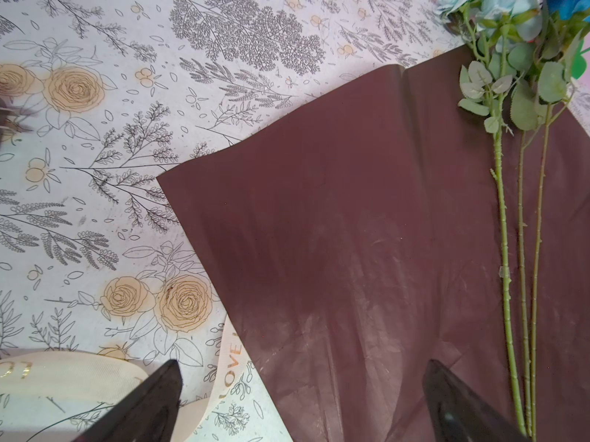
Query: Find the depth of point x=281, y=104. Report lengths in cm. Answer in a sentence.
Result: Looking through the camera, point x=281, y=104 is about 25.2 centimetres away.
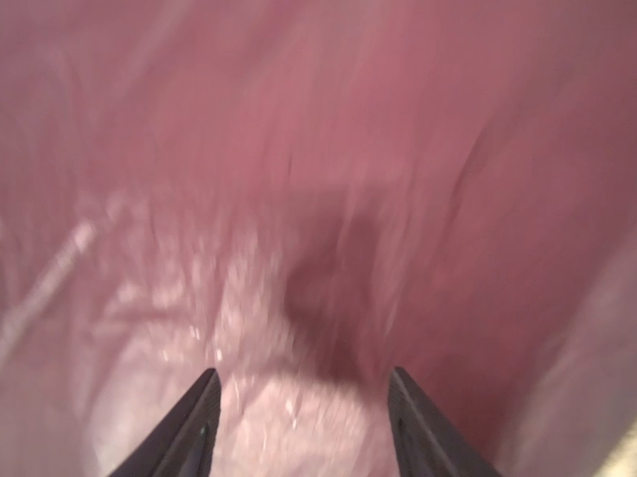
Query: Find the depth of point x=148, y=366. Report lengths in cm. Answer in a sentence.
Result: Looking through the camera, point x=148, y=366 is about 13.5 centimetres away.
